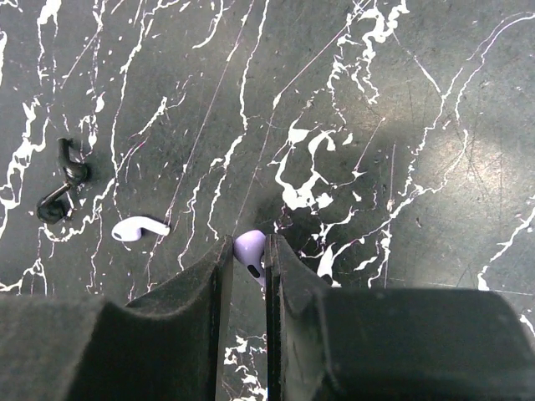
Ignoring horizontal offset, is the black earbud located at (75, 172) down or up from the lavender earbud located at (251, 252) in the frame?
up
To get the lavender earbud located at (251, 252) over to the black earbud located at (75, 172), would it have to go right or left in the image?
left
